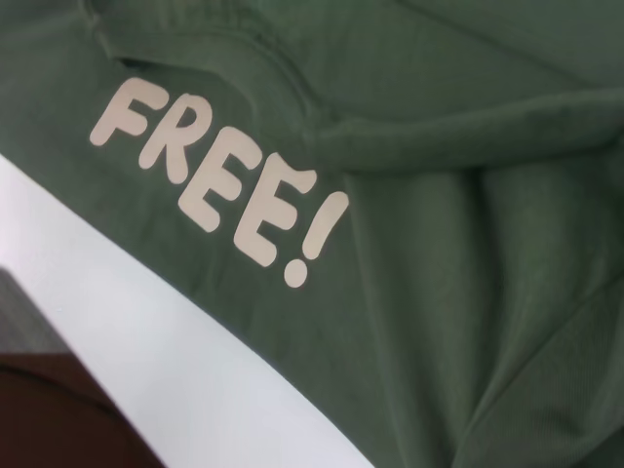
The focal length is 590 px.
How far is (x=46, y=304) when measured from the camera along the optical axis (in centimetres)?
41.0

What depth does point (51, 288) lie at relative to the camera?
410mm

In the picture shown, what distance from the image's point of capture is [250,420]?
0.977ft

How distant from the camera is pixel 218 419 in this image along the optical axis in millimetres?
309

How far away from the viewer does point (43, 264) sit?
0.419m

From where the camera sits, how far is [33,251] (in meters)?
0.428
